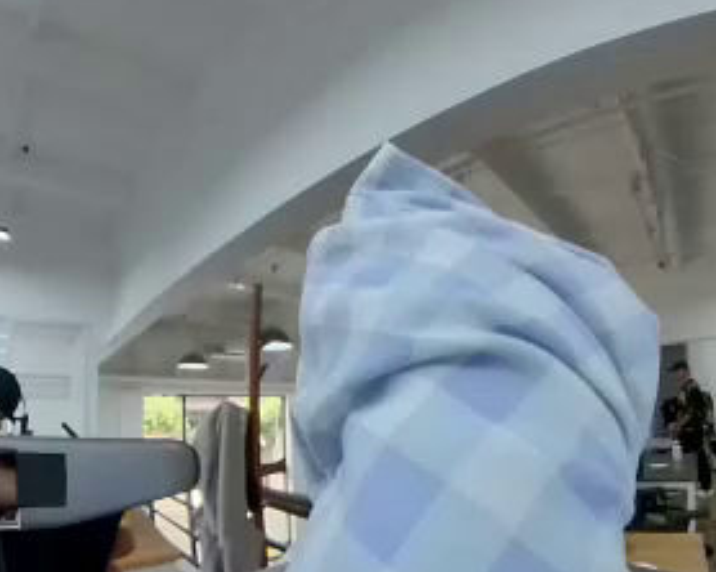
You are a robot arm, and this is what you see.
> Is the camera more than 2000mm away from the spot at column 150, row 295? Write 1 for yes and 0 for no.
1
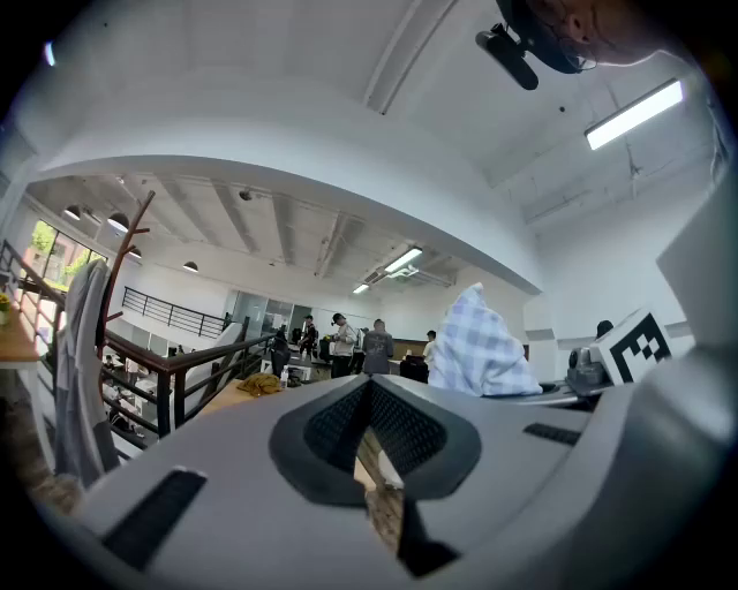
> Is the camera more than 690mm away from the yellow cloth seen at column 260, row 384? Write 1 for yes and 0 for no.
1
